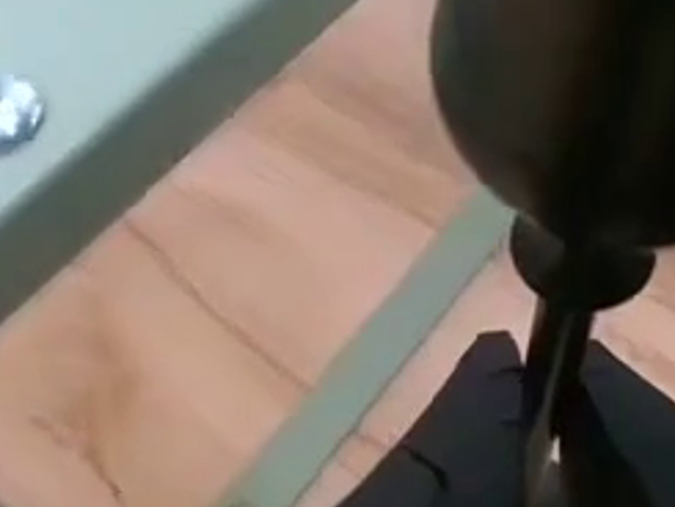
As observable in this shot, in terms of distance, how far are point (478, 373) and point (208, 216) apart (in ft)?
0.596

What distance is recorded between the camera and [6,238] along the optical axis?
8.8 cm

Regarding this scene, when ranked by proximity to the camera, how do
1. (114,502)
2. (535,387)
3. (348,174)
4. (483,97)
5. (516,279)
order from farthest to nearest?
(348,174) → (516,279) → (114,502) → (535,387) → (483,97)

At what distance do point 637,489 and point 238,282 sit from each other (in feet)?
0.634

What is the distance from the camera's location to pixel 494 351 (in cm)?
9.9

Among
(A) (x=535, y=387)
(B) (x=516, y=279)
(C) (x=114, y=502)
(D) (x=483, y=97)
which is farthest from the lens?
(B) (x=516, y=279)

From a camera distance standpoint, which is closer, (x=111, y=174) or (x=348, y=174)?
(x=111, y=174)

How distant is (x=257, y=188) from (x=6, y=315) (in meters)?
0.179

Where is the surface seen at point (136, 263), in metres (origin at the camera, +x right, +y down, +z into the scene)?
(-0.055, 0.002, 0.259)

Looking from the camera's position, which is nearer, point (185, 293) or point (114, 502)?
point (114, 502)

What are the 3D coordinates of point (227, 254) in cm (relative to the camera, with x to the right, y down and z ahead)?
(-3.0, 0.0, 25.8)

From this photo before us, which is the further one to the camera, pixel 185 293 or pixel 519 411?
pixel 185 293

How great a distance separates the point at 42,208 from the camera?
8.9 cm

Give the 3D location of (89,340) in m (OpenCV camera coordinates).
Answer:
(-0.064, 0.023, 0.248)

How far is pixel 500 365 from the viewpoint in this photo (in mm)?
95

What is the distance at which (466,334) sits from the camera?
0.794 feet

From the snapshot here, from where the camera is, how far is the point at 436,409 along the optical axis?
3.27 inches

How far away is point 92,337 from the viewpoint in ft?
0.814

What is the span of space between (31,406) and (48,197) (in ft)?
0.537

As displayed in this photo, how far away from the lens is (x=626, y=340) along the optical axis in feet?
0.779

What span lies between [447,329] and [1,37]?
16.5 cm

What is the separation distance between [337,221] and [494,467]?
0.632ft

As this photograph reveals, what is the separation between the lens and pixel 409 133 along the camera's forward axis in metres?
0.276
